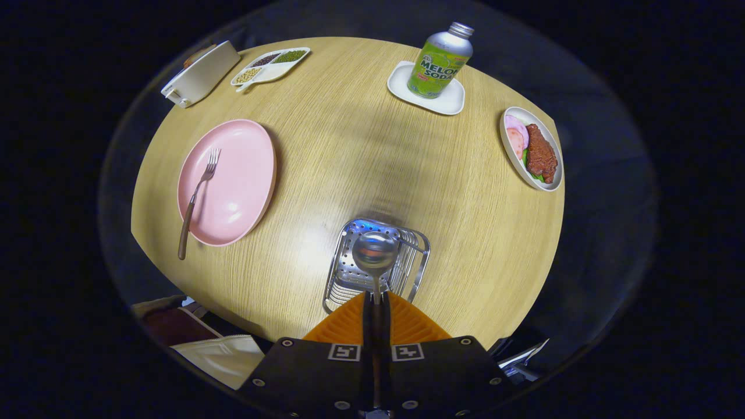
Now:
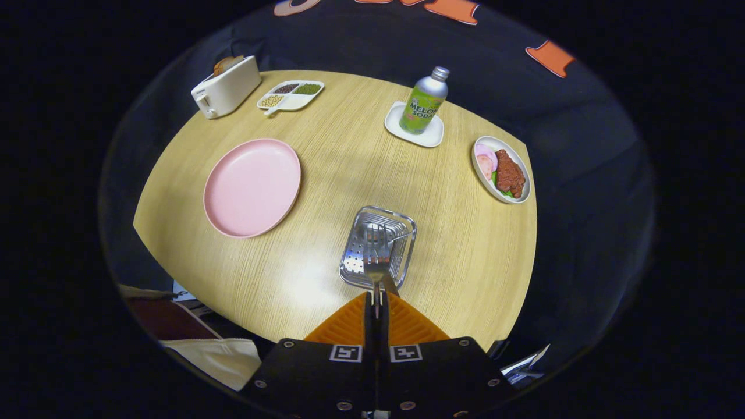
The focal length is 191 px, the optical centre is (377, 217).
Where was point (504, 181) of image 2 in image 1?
[537, 163]
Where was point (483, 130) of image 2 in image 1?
[511, 100]
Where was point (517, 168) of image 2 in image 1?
[549, 148]
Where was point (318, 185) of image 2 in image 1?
[301, 170]
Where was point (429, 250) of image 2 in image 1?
[443, 250]
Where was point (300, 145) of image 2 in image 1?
[278, 119]
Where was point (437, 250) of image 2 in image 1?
[453, 249]
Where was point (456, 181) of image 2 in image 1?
[481, 160]
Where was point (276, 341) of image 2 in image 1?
[274, 340]
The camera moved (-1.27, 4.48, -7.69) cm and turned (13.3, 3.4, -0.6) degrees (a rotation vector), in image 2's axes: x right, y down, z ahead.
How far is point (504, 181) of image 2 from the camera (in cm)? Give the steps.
Match in image 1: (537, 163)
Lens distortion: too large to triangulate
Depth by eye ~ 35.0 cm
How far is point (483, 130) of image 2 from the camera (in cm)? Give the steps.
Match in image 1: (511, 100)
Lens distortion: too large to triangulate
Depth by eye ~ 42.7 cm
